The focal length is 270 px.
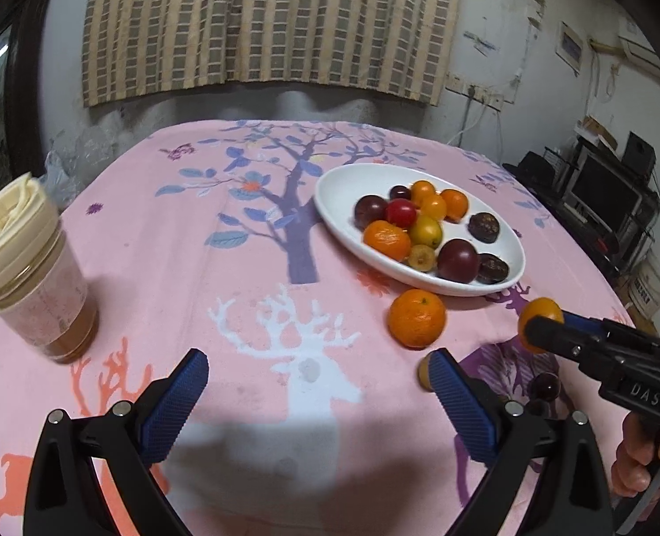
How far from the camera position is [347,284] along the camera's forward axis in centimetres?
22.5

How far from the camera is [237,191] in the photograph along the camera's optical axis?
1.038 ft

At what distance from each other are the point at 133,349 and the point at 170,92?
1.07 m

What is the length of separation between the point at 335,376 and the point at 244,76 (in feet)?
2.93

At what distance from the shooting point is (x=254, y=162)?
1.243ft

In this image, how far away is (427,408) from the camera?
0.511 feet

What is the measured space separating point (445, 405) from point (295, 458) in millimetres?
88

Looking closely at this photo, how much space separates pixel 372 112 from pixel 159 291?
1.07m

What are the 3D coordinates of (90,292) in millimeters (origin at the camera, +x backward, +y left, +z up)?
(-168, 209, -20)

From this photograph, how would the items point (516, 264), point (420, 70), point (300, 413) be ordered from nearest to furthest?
1. point (300, 413)
2. point (516, 264)
3. point (420, 70)

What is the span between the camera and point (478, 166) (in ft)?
1.94

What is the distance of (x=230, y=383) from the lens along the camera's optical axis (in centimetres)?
15.0

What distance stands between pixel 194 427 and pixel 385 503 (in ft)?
0.39

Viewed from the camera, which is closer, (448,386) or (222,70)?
(448,386)

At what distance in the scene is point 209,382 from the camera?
0.481 feet

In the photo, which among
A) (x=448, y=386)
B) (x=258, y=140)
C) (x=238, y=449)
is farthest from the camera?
(x=258, y=140)

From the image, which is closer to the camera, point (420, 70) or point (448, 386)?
point (448, 386)

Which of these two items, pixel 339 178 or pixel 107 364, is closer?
pixel 107 364

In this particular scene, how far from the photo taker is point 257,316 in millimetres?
190

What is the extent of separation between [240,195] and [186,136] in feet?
0.94

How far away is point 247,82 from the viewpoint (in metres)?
0.81

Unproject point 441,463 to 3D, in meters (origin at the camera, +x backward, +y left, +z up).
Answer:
(-0.126, -0.071, -0.120)

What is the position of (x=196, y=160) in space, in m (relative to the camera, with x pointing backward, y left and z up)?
(-0.369, 0.209, 0.172)
